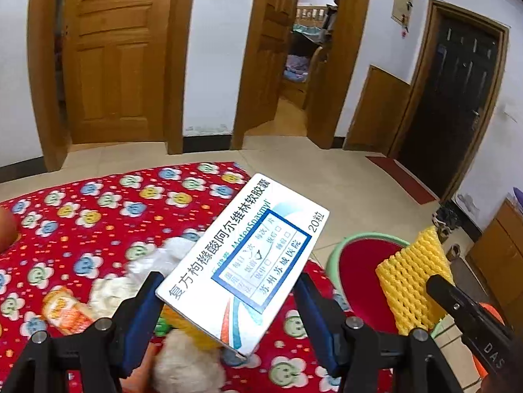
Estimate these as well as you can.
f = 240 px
The distance of the red flowered tablecloth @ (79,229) from the orange snack wrapper @ (67,313) is about 144 millimeters.
Looking through the camera, the white medicine box is about 107 millimeters away.
In this photo, of the orange snack wrapper and the red flowered tablecloth, the one closer to the camera is the orange snack wrapper.
The white medicine box is roughly 49 millimeters across.
